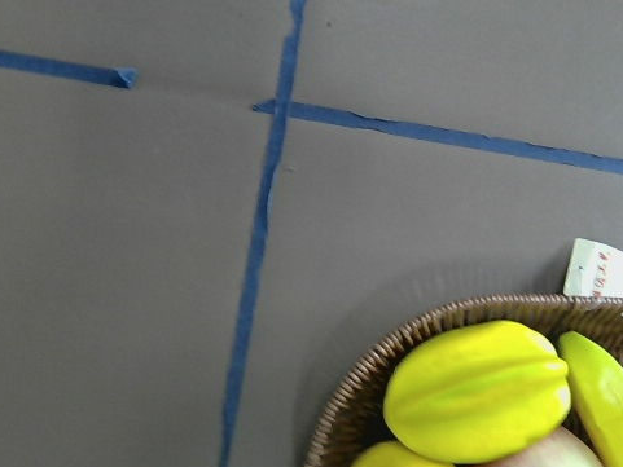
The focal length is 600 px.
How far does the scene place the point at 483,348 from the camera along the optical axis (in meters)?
0.319

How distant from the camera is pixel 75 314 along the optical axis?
361 mm

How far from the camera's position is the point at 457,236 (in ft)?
1.244

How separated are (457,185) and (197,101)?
0.171 m

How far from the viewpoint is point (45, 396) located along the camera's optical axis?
0.358 meters

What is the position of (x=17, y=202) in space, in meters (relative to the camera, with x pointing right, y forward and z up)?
(-0.173, 0.361, 0.018)

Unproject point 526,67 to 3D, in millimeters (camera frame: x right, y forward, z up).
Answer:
(140, 387, 108)

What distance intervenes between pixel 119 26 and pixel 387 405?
272mm

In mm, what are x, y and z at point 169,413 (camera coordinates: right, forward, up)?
(-86, 363, -109)

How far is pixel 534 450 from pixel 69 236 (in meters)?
0.289

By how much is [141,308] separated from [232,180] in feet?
0.310

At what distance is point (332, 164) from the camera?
0.375 meters

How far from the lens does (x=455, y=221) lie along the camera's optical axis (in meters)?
0.379

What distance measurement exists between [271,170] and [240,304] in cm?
8.5

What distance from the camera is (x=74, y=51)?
36.6 cm

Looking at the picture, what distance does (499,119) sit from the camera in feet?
1.261

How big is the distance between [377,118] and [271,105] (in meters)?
0.067

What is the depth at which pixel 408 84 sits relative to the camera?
381 mm
